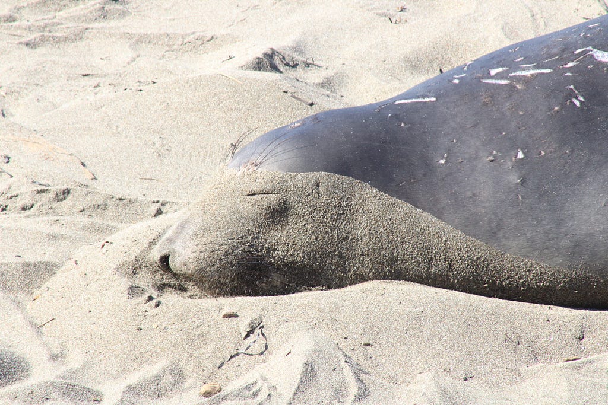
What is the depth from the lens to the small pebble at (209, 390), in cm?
1018.9
